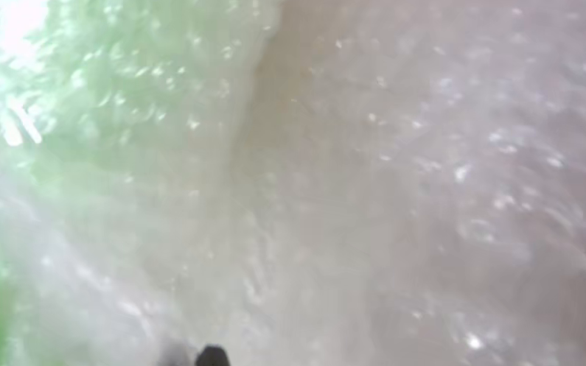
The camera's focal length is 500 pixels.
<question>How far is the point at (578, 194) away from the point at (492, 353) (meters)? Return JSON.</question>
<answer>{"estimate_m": 0.056}</answer>
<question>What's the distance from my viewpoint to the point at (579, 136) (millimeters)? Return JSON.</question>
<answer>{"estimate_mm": 186}</answer>
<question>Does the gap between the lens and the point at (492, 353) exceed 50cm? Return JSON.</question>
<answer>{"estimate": false}</answer>
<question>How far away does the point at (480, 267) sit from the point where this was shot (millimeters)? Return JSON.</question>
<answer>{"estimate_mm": 188}</answer>
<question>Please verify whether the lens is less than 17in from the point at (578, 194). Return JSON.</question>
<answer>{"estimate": true}</answer>
